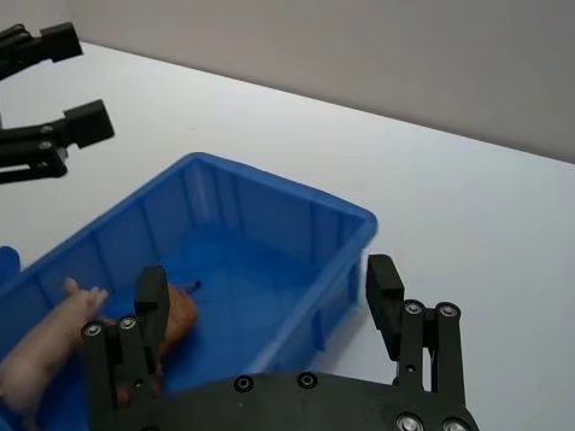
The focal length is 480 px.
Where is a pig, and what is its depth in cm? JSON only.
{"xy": [21, 378], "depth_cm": 27.2}
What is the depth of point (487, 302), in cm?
34.3
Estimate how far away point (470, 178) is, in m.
0.46
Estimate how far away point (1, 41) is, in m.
0.25
